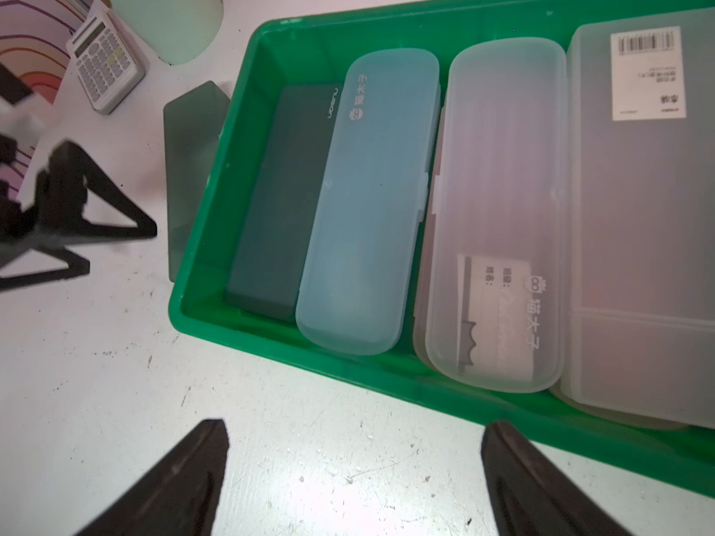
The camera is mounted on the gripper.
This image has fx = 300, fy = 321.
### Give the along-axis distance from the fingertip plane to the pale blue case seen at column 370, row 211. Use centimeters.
Approximately 15.2 centimeters

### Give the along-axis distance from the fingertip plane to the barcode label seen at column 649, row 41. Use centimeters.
Approximately 15.9 centimeters

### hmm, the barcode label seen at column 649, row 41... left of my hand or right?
Right

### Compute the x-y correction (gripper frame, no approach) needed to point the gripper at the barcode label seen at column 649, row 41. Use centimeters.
17.2 centimeters right, 12.1 centimeters up

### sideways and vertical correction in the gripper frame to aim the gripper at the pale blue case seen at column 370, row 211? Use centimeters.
0.3 centimeters right, 2.4 centimeters up

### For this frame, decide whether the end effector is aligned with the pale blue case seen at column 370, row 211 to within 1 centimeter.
No

